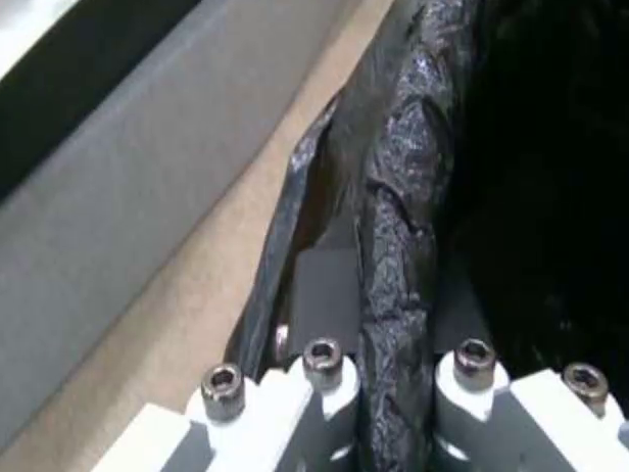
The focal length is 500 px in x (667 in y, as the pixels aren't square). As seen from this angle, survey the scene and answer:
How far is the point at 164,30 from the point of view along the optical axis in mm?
593

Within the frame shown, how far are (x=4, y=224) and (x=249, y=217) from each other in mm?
291

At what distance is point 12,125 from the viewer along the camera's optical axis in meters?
0.44

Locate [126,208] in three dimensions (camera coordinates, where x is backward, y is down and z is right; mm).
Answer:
(-575, -23, -215)

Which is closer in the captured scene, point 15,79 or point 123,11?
point 15,79

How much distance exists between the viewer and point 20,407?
52.8 cm

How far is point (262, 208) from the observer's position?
684mm

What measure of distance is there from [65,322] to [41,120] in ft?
0.56

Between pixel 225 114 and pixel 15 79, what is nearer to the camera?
pixel 15 79

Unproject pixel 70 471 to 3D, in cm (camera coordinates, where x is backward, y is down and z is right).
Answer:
(-50.3, 17.6, -24.3)

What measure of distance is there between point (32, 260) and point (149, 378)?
0.15 meters

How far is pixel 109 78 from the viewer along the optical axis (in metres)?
0.53

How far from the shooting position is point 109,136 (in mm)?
538

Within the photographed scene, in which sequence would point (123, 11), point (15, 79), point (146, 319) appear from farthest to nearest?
point (146, 319) > point (123, 11) > point (15, 79)

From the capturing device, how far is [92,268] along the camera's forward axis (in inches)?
21.85

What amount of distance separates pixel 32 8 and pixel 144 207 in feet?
0.75

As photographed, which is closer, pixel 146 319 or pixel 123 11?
pixel 123 11

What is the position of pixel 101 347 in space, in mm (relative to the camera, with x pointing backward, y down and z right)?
(-585, 97, -247)

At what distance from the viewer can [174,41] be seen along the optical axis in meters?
0.60

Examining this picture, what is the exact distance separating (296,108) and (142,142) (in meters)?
0.30

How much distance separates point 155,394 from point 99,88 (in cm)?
24.9

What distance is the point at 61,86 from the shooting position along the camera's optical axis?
1.568ft

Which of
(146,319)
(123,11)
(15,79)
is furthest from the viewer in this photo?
(146,319)
